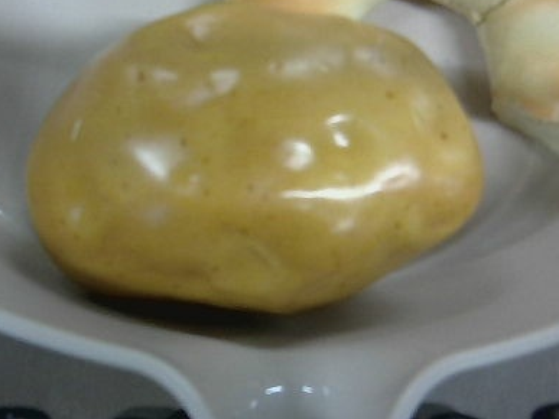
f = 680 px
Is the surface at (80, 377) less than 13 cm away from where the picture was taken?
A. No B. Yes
A
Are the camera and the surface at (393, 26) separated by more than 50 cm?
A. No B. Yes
A
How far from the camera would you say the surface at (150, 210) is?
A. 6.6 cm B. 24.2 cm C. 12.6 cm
C
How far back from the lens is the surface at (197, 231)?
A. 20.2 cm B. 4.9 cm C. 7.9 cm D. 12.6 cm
D
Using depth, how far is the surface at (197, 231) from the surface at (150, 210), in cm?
1.0 cm
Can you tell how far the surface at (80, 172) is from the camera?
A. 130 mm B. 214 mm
A
